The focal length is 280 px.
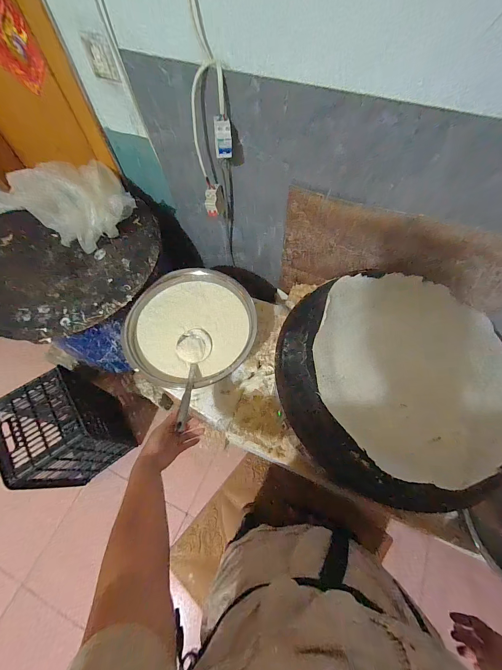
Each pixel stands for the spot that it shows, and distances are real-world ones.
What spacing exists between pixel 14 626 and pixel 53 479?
0.601m

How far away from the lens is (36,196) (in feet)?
3.091

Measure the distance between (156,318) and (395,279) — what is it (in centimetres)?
72.2

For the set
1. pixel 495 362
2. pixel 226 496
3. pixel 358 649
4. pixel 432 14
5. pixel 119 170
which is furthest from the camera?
pixel 226 496

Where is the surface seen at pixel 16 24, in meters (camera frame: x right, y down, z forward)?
(-0.777, -1.029, 0.918)

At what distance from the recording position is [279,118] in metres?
0.627

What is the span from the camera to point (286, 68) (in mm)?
613

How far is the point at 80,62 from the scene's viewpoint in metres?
0.740

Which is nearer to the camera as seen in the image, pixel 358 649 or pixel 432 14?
pixel 358 649

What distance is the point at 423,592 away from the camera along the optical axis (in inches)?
43.73

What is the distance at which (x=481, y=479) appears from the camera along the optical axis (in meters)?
0.509

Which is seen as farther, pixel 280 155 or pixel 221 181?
pixel 221 181

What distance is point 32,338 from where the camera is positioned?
2.667ft

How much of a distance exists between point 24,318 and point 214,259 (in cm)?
69.5

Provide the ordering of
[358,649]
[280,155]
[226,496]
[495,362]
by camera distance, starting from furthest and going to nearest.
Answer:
1. [226,496]
2. [280,155]
3. [495,362]
4. [358,649]

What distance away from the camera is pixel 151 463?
1.702 feet

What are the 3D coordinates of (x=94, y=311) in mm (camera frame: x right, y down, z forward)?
(-461, -70, 815)

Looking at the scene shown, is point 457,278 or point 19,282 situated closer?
point 457,278

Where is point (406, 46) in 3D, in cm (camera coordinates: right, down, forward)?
(28.5, -52.8, 50.6)

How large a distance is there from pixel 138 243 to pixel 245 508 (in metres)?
1.163

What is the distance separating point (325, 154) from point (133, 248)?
0.624m

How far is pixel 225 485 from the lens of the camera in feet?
4.132

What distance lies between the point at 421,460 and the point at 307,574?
0.307 m
